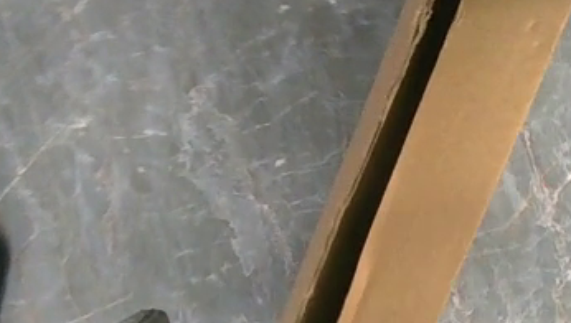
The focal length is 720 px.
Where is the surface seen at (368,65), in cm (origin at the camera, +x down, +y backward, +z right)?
(-4.5, -33.9, 4.0)

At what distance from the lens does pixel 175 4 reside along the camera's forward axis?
0.367 m

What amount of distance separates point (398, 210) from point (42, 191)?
0.835ft

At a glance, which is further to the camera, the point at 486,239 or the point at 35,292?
the point at 35,292

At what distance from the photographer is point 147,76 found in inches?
14.71

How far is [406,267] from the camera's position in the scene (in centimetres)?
20.1

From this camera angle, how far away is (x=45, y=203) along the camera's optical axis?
396 millimetres

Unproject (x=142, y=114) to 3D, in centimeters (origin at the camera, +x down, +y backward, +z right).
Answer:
(-2.3, -37.6, -7.0)

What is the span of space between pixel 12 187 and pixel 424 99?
27.9cm

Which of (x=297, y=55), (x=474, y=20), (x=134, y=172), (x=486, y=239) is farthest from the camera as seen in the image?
(x=134, y=172)

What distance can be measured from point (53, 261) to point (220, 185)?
104 mm

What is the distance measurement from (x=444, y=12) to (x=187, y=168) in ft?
0.662

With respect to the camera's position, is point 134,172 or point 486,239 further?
point 134,172

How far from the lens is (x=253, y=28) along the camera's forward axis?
0.356 meters

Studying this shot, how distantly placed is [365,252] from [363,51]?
161mm

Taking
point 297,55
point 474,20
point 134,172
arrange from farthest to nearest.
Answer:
point 134,172, point 297,55, point 474,20

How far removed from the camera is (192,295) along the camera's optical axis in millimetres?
373

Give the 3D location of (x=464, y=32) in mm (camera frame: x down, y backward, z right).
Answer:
(-34, -189, 48)

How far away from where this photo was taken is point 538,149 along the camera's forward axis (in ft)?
1.040

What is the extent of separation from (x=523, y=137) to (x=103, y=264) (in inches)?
8.87

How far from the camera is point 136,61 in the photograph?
1.232 feet

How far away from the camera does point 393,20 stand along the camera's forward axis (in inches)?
13.18
